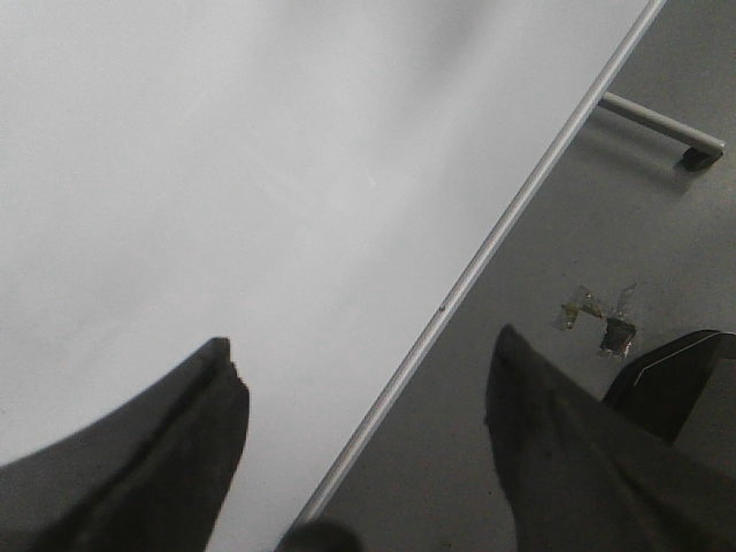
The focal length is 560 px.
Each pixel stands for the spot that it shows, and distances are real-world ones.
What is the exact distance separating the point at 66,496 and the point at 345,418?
0.370 metres

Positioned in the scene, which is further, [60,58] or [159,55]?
[159,55]

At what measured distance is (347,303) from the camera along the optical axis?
396mm

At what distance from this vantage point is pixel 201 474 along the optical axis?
0.094 metres

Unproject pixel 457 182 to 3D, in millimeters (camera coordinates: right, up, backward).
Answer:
(67, 52, -431)

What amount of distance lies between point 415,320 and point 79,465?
14.81 inches

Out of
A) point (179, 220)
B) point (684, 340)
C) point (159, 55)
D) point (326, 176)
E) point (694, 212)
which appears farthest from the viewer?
point (694, 212)

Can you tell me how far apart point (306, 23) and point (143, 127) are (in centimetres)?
11.2

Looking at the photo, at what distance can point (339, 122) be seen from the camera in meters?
0.358

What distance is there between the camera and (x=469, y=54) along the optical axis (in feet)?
1.337

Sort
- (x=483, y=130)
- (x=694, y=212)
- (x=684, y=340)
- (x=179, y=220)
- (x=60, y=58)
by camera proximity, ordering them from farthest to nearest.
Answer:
1. (x=694, y=212)
2. (x=684, y=340)
3. (x=483, y=130)
4. (x=179, y=220)
5. (x=60, y=58)

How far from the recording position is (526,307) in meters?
1.145

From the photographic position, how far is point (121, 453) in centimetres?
7.5

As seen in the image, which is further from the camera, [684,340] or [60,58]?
[684,340]

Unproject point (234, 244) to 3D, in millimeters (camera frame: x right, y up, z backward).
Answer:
(-80, 4, -334)

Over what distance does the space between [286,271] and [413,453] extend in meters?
0.841

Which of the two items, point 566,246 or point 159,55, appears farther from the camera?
point 566,246

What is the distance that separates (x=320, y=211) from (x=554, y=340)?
87.1 centimetres

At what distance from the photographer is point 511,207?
476mm

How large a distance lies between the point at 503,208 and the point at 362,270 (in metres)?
0.145

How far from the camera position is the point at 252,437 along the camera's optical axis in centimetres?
37.7

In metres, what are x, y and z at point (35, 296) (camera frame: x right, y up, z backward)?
(-0.165, -0.023, -0.281)

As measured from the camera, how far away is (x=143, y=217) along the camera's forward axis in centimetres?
30.0
